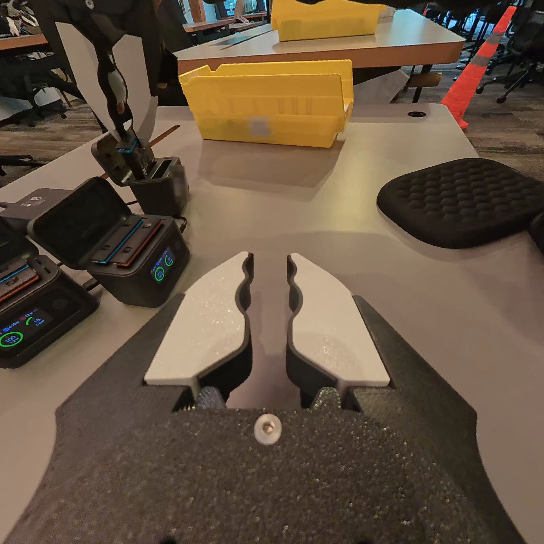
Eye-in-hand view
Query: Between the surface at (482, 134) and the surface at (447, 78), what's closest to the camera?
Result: surface at (482, 134)
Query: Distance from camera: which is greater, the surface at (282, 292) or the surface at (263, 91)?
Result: surface at (263, 91)
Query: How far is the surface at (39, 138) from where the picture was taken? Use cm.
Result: 272
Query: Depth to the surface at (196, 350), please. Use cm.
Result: 7
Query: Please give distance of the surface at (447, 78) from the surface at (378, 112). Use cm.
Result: 397
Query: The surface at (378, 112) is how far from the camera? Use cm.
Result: 50
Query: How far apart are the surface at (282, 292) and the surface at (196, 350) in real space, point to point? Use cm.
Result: 15
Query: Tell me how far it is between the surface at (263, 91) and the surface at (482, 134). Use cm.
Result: 252
